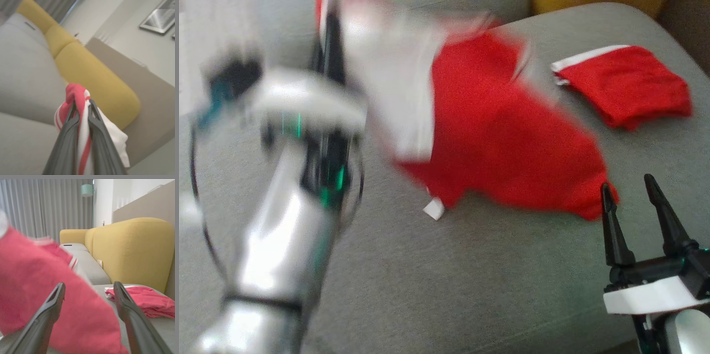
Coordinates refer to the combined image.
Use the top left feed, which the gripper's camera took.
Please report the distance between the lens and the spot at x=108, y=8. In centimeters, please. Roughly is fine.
In camera coordinates, the spot at x=108, y=8 has a depth of 182 cm.
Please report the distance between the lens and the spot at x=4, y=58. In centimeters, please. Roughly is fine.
In camera coordinates, the spot at x=4, y=58 has a depth of 60 cm.
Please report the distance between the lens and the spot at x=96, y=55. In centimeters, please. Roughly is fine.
In camera coordinates, the spot at x=96, y=55 has a depth of 152 cm.
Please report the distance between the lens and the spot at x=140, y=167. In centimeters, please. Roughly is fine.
In camera coordinates, the spot at x=140, y=167 has a depth of 90 cm.
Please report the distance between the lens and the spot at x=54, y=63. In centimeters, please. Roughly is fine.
In camera coordinates, the spot at x=54, y=63 has a depth of 121 cm.
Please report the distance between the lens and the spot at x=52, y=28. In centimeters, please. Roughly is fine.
In camera coordinates, the spot at x=52, y=28 has a depth of 229 cm.
